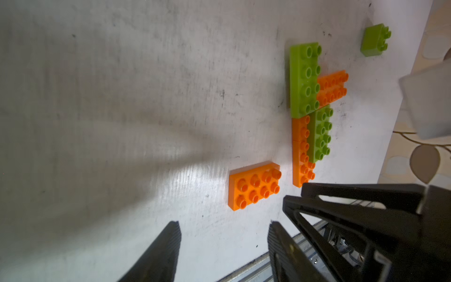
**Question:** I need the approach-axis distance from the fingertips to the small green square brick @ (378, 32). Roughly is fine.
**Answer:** 20 centimetres

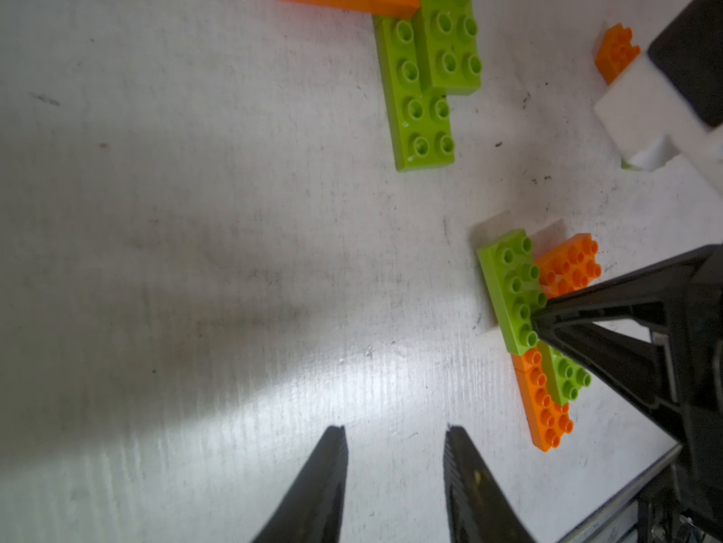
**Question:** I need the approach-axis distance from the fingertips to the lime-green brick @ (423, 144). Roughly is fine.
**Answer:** 10 centimetres

